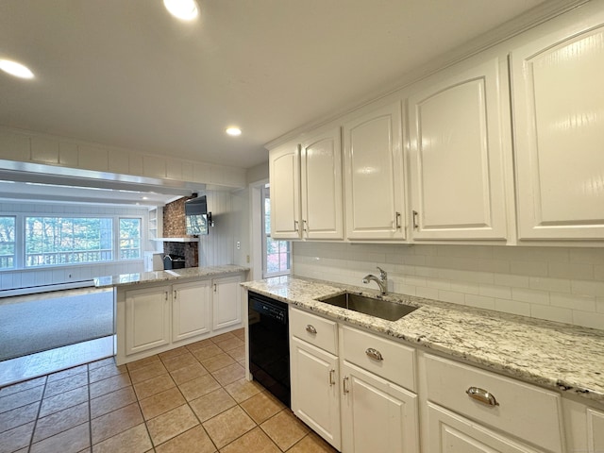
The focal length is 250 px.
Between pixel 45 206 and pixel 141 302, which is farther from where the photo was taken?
pixel 45 206

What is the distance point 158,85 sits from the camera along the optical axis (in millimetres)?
1556

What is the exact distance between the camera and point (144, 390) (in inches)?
87.9

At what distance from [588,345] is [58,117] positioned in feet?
11.4

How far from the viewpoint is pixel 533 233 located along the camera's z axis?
1097 mm

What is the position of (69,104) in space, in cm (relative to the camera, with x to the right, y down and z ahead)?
(-165, -87, 175)

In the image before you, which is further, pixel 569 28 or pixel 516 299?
pixel 516 299

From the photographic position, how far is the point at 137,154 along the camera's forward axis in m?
2.67

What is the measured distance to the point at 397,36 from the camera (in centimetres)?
121

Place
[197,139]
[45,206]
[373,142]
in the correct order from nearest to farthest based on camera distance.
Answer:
[373,142], [197,139], [45,206]

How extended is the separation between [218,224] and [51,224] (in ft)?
19.0

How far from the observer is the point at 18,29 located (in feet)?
3.65

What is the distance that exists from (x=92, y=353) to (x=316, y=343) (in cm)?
303

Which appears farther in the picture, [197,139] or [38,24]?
[197,139]

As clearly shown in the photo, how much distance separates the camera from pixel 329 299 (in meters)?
1.94

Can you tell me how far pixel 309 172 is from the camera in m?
2.16

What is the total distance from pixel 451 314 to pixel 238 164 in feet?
9.65

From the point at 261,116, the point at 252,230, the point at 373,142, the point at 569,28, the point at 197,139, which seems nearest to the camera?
the point at 569,28

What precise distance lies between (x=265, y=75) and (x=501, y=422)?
1.98 meters

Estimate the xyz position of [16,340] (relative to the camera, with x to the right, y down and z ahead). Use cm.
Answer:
(-390, 155, 338)

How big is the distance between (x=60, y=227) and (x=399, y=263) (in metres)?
8.77

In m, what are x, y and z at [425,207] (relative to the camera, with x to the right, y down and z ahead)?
(0.72, -0.11, 1.45)

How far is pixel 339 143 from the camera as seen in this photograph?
75.7 inches
